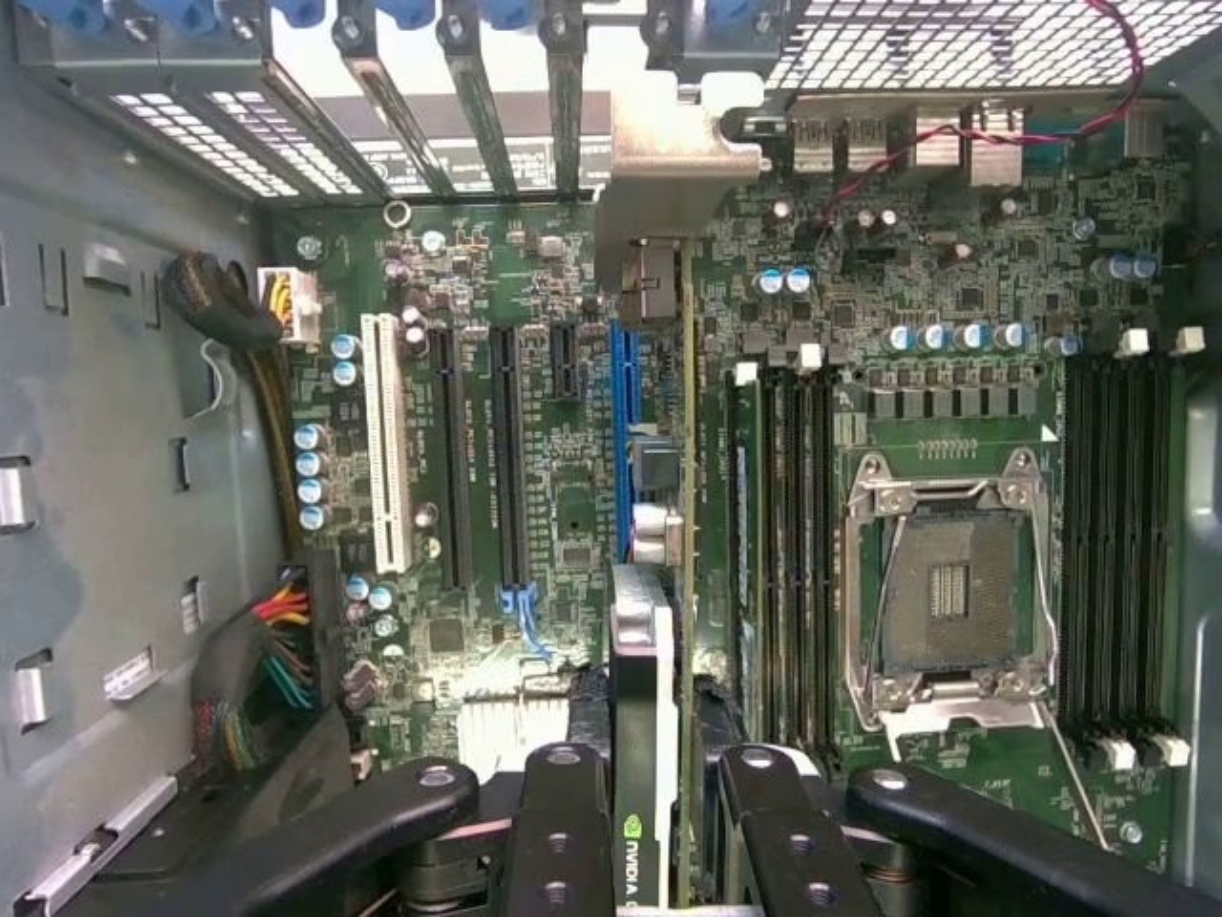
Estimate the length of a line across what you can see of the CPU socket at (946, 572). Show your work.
Physical span ≈ 8.6 cm
Endpoints: (943, 479), (953, 719)
Span in pixels = √((953 − 943)² + (719 − 479)²) = 240 px
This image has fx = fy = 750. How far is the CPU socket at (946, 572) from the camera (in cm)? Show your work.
Distance from the camera = focal length × physical span ÷ span in pixels = 750 × 8.6 ÷ 240 = 26.9 cm
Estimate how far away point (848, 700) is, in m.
0.273
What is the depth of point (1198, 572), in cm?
27.2
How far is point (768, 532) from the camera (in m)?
0.265
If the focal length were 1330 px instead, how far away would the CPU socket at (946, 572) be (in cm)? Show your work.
Distance from the camera = focal length × physical span ÷ span in pixels = 1330 × 8.6 ÷ 240 = 47.7 cm
